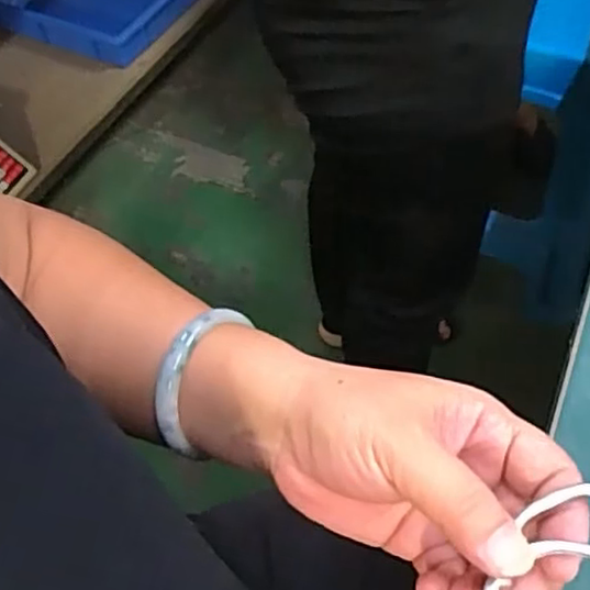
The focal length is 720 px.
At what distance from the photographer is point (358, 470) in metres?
0.25

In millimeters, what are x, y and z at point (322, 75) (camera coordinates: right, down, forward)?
(22, -181, 593)

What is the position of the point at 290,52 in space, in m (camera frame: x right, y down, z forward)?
(-0.004, -0.201, 0.597)

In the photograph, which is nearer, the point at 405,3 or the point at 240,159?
the point at 405,3

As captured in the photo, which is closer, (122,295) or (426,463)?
(426,463)

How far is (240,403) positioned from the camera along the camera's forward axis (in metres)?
0.29

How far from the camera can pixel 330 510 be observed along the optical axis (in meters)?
0.28

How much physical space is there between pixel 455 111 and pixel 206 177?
0.93 metres

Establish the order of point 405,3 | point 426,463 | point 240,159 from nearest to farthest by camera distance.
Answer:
point 426,463 < point 405,3 < point 240,159

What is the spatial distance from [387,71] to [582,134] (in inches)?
19.66

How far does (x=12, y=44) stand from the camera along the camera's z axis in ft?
4.47

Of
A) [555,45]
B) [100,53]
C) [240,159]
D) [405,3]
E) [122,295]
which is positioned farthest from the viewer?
[240,159]

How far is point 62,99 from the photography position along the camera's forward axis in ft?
4.52

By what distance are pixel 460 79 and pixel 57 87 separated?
3.381 feet

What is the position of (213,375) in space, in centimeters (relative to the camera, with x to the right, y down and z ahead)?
(-3.4, 3.3, 29.9)

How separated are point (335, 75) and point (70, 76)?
928 mm

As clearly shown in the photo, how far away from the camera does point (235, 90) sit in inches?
58.57

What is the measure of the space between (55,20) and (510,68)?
1033 millimetres

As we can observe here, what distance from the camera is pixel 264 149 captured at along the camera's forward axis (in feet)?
4.80

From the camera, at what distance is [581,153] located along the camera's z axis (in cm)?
97.7

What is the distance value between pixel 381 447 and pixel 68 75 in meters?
1.29

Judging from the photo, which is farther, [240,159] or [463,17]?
[240,159]

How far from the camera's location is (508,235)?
111.7 cm
